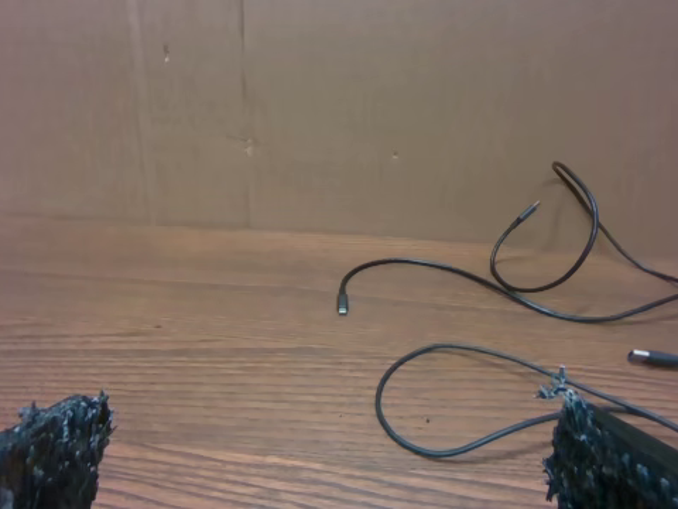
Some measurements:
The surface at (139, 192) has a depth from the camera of 0.640 metres.
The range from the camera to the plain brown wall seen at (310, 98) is 0.566 metres.
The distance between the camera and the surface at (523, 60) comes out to 0.523 metres.
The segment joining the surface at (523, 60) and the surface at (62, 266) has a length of 0.584 metres.
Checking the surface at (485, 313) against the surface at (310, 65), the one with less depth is the surface at (485, 313).
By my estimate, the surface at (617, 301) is 0.492 metres from the camera.
